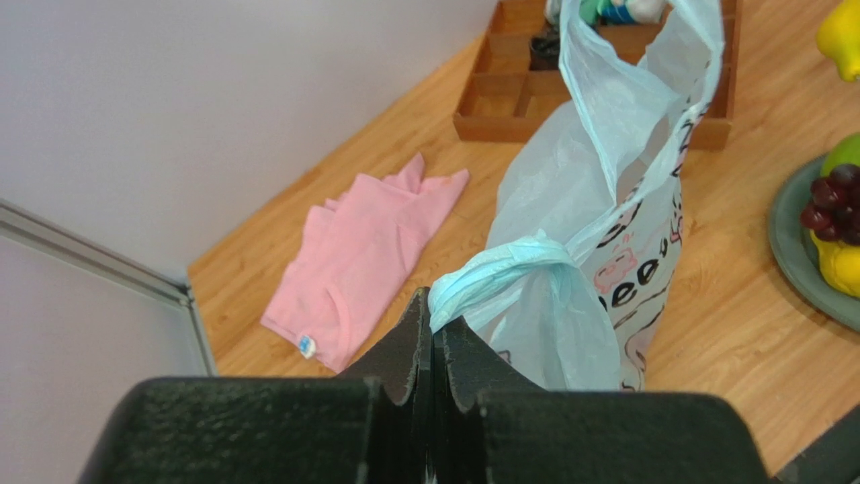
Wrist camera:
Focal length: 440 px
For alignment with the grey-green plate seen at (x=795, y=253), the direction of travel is right.
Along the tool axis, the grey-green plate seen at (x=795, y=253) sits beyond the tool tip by 7.4 inches.
